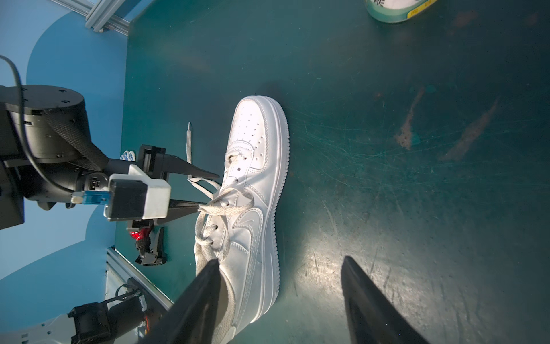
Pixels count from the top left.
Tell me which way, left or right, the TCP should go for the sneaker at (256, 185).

left

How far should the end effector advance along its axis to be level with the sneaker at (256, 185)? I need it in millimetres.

128

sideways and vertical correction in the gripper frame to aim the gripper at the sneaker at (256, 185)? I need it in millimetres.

left 22 and down 42

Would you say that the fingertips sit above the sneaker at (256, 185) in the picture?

no

